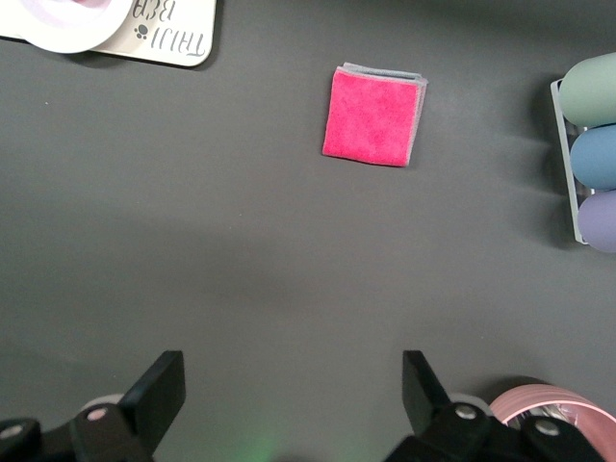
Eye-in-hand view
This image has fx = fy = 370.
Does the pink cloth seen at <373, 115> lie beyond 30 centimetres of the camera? yes
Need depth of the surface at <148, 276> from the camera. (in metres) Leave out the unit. 0.603
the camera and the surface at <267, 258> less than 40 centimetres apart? no
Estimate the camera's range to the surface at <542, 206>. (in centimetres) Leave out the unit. 51.6
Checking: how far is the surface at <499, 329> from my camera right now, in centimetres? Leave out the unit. 55.6
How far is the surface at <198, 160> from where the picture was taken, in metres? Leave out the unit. 0.555
